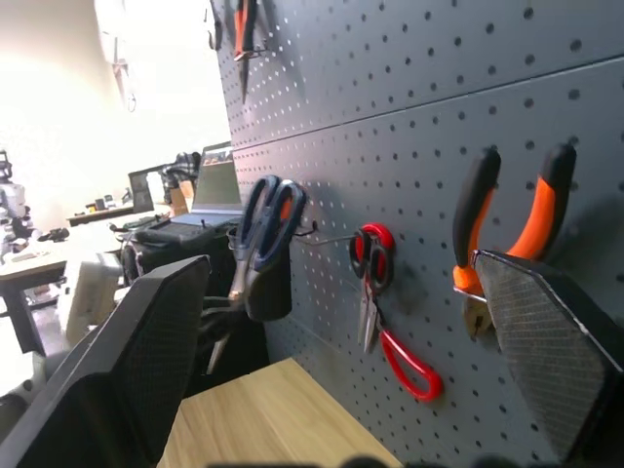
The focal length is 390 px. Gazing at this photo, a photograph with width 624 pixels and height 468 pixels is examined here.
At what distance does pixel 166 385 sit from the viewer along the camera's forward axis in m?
0.074

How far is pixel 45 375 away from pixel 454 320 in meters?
0.314

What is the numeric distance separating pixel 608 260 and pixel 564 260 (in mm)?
21

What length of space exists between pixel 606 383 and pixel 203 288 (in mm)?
87

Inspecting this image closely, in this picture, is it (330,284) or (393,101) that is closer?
(393,101)

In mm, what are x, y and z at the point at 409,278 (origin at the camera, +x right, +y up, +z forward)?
(89, -39, 340)

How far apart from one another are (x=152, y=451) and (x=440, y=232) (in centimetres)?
26.4

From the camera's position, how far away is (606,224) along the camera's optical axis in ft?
0.631

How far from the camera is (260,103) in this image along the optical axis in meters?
0.568

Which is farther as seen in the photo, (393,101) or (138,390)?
(393,101)

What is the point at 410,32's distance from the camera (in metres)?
0.281

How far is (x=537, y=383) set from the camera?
7.8 cm

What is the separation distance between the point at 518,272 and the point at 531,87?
173mm

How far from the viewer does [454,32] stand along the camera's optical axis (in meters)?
0.248

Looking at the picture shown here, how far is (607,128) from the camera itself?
18.4 centimetres

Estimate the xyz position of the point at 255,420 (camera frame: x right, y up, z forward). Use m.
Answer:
(-0.076, -0.272, 0.556)

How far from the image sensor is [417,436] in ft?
1.271

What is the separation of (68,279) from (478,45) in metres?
0.322

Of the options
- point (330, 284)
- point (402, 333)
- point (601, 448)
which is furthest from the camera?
point (330, 284)

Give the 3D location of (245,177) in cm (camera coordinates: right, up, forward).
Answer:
(-11.6, 10.4, 71.2)

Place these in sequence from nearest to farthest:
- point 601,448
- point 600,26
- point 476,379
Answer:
point 601,448 < point 600,26 < point 476,379

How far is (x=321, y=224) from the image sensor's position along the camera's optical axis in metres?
0.470
